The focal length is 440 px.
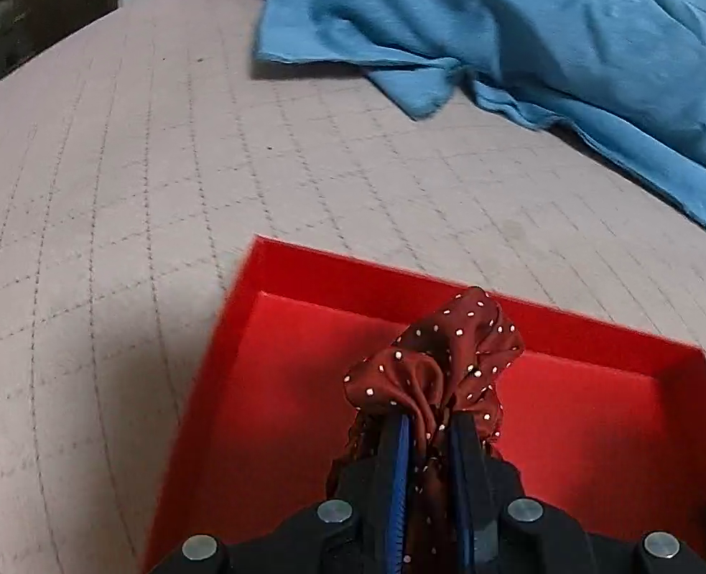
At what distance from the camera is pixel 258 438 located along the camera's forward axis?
0.160 meters

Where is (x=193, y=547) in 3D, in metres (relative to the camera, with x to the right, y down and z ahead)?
(-0.035, 0.051, 0.074)

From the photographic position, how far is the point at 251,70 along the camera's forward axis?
35.5cm

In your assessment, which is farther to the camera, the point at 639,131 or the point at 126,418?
the point at 639,131

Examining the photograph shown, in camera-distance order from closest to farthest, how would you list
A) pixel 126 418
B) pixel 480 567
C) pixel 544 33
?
pixel 480 567 < pixel 126 418 < pixel 544 33

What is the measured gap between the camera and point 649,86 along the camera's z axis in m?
0.319

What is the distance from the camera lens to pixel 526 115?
0.385 meters

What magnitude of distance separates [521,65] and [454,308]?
0.341 metres

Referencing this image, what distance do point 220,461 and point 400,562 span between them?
9.9 cm

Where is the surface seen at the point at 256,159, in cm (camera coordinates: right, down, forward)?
(-6.5, -8.2, 27.5)

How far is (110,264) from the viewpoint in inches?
8.09

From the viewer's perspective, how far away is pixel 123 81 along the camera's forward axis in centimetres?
33.1

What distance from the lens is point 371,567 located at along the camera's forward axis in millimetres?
69

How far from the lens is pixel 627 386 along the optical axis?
19.7 cm

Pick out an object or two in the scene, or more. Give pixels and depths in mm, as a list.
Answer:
- dark red white-dotted scrunchie (442, 360): 132 mm
- pink quilted bed cover (75, 231): 217 mm
- blue blanket (650, 30): 296 mm
- red tray (585, 411): 185 mm

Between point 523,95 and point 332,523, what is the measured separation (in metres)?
0.431

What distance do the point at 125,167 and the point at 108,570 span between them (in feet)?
0.757

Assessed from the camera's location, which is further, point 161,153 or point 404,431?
point 161,153
